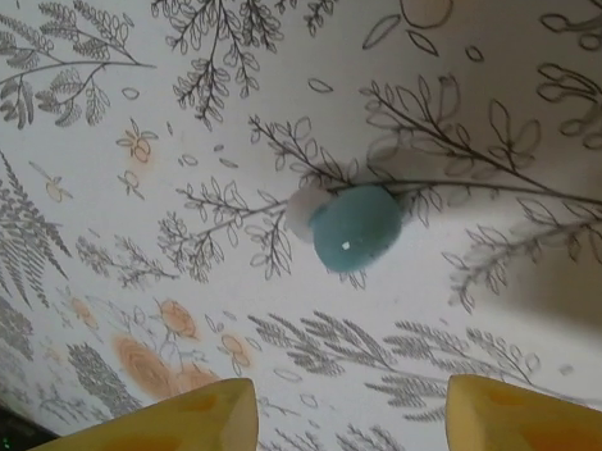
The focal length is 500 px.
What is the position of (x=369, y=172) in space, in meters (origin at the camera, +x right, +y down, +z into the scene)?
(0.014, -0.011, 0.104)

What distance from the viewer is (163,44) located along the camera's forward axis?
12.0cm

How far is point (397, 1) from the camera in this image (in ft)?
0.27

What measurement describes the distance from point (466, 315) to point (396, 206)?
0.03m

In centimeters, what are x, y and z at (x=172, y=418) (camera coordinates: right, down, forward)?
(-1.9, 2.9, 7.7)

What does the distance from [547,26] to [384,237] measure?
47 mm

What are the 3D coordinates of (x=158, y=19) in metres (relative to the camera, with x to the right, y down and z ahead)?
(-0.033, -0.048, 0.117)

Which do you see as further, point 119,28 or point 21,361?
point 21,361

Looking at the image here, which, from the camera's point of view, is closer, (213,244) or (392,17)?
(392,17)

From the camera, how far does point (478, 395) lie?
0.260 feet

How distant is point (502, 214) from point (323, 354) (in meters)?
0.07

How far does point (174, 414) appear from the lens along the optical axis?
0.08m

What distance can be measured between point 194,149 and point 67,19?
0.160ft

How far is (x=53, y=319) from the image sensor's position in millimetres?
267

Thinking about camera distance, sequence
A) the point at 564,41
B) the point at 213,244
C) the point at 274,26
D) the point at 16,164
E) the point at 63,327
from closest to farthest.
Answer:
the point at 564,41 < the point at 274,26 < the point at 213,244 < the point at 16,164 < the point at 63,327

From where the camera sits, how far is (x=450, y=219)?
0.10m

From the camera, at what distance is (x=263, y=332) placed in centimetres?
16.0

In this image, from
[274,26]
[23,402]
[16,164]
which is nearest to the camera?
[274,26]

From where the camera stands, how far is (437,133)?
0.09 meters

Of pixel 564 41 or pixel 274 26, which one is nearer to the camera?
pixel 564 41

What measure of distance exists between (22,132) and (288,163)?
0.382 ft

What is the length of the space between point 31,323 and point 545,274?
0.923ft

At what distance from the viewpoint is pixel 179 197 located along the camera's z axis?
0.15 meters
